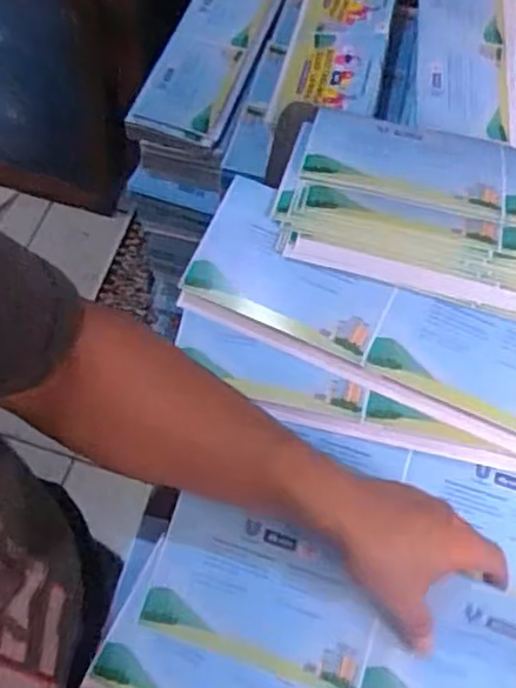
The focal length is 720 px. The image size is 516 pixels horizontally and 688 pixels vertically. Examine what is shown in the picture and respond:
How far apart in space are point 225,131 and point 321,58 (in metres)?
0.150

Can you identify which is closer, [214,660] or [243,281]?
[214,660]

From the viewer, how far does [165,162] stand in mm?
978

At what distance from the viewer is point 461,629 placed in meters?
0.464

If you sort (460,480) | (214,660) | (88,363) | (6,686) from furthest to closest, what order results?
1. (460,480)
2. (214,660)
3. (88,363)
4. (6,686)

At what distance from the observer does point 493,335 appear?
53.1cm

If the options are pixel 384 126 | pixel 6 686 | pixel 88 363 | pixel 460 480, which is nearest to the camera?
pixel 6 686

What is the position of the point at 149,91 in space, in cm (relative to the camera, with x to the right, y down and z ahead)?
(-14.4, -33.5, 95.9)

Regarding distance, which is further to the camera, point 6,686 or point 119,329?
point 119,329

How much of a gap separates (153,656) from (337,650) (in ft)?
0.402

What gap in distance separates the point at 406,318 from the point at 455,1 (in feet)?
1.938

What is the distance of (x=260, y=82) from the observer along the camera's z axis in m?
0.972

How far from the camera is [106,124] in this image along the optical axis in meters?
1.639

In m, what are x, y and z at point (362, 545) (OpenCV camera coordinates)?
(0.062, 0.119, 0.423)

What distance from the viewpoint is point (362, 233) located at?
56.0cm

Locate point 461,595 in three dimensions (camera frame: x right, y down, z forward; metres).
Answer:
(0.130, 0.161, 0.460)

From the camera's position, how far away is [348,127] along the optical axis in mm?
607

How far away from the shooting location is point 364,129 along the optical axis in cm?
60.3

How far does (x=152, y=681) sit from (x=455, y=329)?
32.2 cm

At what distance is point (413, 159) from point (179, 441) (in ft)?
1.011

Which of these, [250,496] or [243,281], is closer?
[250,496]

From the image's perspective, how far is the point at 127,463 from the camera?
44.9 cm

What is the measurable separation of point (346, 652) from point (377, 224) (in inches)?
12.23
